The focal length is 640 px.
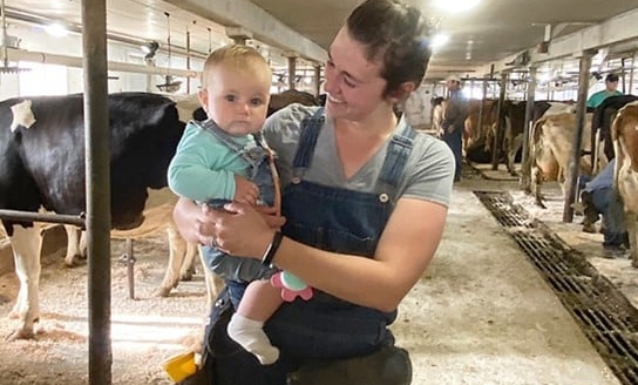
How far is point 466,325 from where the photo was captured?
4424 mm

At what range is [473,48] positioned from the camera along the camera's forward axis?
38.7 feet

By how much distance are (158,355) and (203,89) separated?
2544 millimetres

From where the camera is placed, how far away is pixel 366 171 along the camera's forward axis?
4.44 feet

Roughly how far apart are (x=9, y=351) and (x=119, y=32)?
627cm

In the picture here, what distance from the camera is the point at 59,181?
3.87 meters

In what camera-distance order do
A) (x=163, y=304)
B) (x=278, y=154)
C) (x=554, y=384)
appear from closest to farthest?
1. (x=278, y=154)
2. (x=554, y=384)
3. (x=163, y=304)

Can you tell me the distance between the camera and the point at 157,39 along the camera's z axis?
9993mm

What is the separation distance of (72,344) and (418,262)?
3.15 metres

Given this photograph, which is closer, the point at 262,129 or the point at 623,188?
the point at 262,129

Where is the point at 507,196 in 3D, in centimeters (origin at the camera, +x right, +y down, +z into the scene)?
(289, 7, 1008)

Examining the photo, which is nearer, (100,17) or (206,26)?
(100,17)

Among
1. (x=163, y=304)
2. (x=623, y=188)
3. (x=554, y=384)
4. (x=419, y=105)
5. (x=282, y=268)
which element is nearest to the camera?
(x=282, y=268)

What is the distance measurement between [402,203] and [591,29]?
24.4 ft

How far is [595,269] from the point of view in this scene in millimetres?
5965

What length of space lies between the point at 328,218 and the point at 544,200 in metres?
9.16

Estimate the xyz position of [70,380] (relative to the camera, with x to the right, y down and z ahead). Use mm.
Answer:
(-1327, 1007, 3334)

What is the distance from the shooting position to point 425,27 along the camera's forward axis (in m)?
1.29

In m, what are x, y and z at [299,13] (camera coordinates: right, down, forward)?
(-0.21, -1.89, 6.86)

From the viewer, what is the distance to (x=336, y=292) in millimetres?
1233

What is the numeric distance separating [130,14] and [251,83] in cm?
595

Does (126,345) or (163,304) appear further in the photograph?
(163,304)

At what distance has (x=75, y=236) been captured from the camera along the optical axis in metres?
5.40
